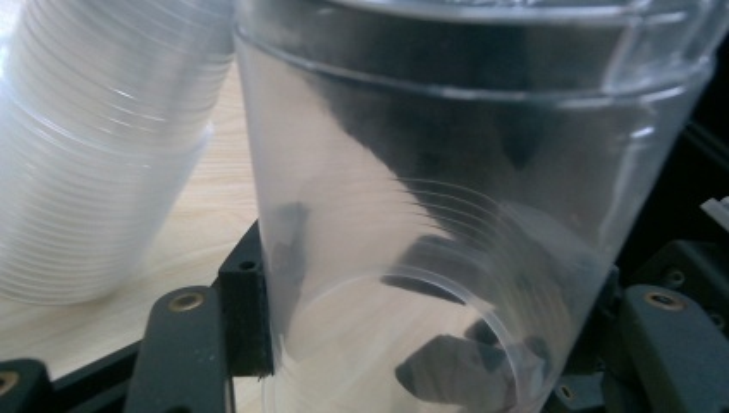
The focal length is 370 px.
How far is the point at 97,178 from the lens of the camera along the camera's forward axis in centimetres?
13.1

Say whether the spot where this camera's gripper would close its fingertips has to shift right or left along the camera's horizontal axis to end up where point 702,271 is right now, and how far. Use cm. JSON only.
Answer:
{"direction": "right", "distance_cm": 11.7}

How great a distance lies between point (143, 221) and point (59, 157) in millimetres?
43

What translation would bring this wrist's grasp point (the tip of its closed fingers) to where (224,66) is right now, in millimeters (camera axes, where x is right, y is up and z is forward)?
(-63, 61, 29)

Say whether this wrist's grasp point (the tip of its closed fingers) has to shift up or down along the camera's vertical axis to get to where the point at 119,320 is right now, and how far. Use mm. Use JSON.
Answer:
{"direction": "down", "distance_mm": 47}

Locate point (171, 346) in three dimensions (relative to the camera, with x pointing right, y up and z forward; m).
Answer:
(-0.030, -0.022, 0.058)

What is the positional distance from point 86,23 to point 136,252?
104 millimetres

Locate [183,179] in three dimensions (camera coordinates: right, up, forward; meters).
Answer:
(-0.080, 0.012, 0.164)

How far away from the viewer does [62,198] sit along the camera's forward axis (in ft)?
0.437

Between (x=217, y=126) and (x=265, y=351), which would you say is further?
(x=217, y=126)

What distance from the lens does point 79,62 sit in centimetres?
11.2

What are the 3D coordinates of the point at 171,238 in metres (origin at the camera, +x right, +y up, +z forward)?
(-0.119, -0.019, 0.229)

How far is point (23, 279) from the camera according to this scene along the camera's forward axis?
153 millimetres

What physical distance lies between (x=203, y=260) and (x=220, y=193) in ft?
0.228

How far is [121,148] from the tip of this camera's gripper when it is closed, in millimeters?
99

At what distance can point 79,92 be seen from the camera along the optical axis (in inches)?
4.57

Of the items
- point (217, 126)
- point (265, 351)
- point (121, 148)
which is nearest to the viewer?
point (265, 351)

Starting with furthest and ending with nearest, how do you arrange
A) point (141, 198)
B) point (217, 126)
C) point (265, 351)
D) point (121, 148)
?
point (217, 126) → point (141, 198) → point (121, 148) → point (265, 351)

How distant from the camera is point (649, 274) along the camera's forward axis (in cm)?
15.2

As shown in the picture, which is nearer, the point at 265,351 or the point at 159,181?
the point at 265,351

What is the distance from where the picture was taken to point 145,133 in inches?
5.13

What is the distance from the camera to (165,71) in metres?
0.122

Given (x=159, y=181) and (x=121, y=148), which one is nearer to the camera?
(x=121, y=148)

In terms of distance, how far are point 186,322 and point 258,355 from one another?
0.018 m

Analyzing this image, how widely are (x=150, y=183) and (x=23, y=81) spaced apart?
4.8cm

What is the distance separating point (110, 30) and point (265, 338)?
0.332 ft

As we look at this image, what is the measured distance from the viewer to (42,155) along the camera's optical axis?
0.124 m
